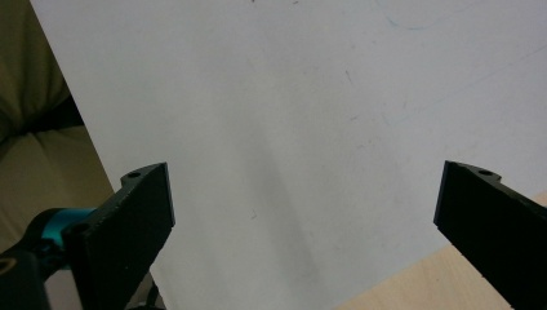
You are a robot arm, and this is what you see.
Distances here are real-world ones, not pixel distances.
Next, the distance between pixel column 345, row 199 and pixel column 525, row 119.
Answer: 200 mm
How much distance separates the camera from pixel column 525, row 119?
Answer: 275 mm
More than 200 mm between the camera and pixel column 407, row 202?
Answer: Yes
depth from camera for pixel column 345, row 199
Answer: 254 mm
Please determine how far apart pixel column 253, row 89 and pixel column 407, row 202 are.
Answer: 175 mm
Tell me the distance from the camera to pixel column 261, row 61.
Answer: 263 mm
